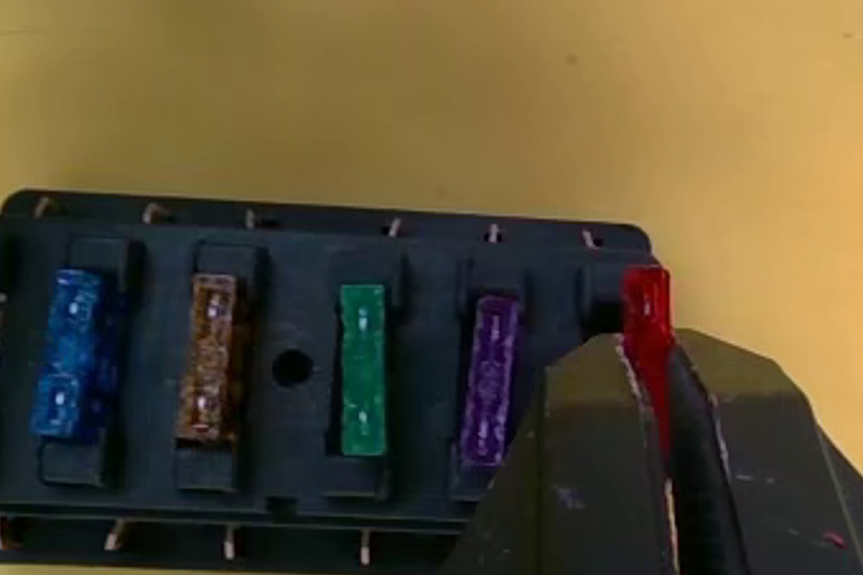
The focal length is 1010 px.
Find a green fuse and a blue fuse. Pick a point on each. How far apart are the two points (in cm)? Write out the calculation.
Green fuse: pixel (362, 298), depth ≈ 12.4 cm
Blue fuse: pixel (80, 380), depth ≈ 11.7 cm
Offset in the image plane ≈ 3.3 cm
Depth offset = 12.4 - 11.7 = 0.7 cm
Distance = √(offset in the image plane² + depth offset²) = √(3.3² + 0.7²) = 3.4 cm
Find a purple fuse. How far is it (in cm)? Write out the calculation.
Location: (487, 405)
Opposite edges: (480, 467), (500, 295)
Size in pixels = √((500 - 480)² + (467 - 295)²) = 173 px
Physical size ≈ 2.1 cm
Depth = focal length × physical size / size in pixels = 1010 × 2.1 / 173 = 12.3 cm
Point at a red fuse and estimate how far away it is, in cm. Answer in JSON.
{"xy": [650, 337], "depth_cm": 10.0}
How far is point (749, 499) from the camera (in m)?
0.068
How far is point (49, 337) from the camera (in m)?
0.118
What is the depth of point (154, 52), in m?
0.154
